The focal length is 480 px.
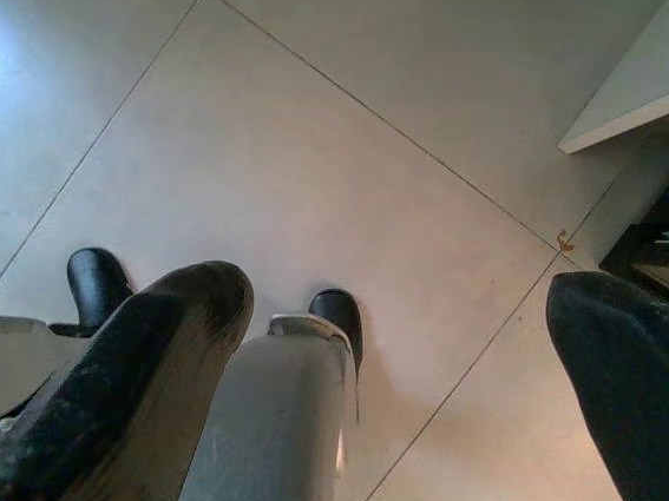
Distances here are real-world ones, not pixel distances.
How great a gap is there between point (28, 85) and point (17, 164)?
10.1cm

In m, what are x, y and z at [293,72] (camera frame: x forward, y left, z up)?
(0.595, 0.051, 0.221)

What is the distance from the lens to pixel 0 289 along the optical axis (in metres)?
0.621

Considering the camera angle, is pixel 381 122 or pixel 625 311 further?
pixel 381 122

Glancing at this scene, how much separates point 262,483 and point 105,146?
0.591 metres

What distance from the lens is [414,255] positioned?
1.944 ft

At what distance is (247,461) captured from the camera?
12.4 centimetres

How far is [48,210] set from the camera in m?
0.615

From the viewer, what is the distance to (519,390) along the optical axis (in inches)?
23.22

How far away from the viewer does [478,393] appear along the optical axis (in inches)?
23.29

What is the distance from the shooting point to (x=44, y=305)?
61.7 centimetres

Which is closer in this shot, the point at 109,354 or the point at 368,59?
the point at 109,354

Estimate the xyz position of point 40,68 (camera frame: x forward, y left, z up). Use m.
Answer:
(0.612, 0.369, 0.229)

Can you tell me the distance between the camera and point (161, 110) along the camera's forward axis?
60.5 centimetres

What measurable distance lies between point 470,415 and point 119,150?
0.552m

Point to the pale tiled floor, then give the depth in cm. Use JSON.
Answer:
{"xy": [360, 176], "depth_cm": 59.4}

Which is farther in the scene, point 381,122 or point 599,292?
point 381,122

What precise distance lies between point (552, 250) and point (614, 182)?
113mm
